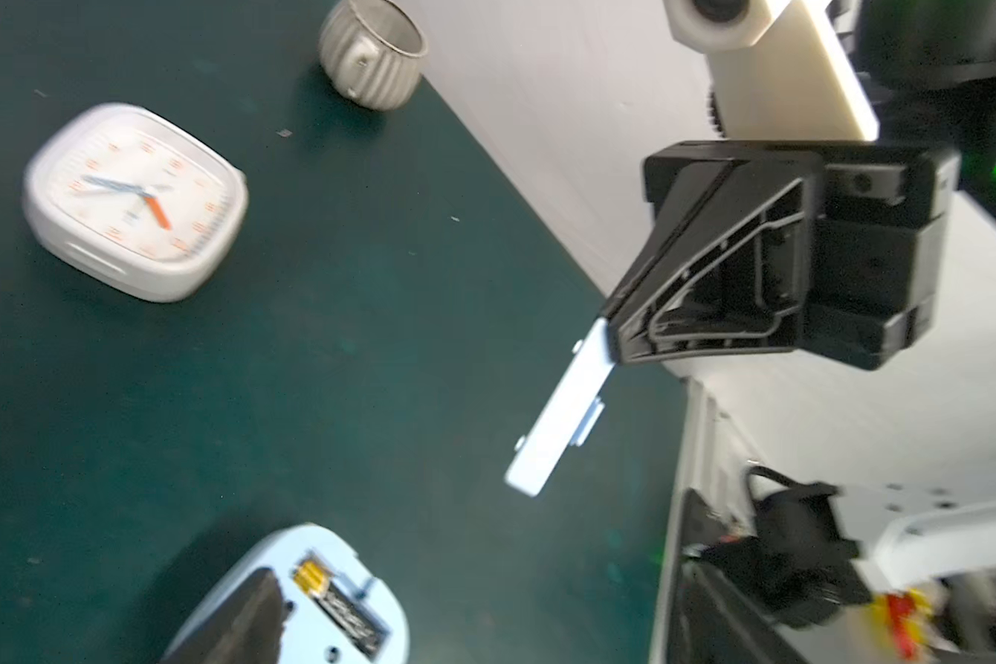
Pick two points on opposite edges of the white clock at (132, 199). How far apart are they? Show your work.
Real size ≈ 9.6 cm
Edge pixels: (88, 273), (176, 127)
Size in pixels = √((176 − 88)² + (273 − 127)²) = 170 px
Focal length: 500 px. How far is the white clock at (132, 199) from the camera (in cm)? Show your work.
Distance = focal length × real size ÷ size in pixels = 500 × 9.6 ÷ 170 = 28.2 cm
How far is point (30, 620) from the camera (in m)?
0.195
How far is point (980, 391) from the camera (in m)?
0.610
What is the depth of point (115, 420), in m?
0.247
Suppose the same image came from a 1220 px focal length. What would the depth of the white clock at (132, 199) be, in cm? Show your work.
Distance = focal length × real size ÷ size in pixels = 1220 × 9.6 ÷ 170 = 68.9 cm
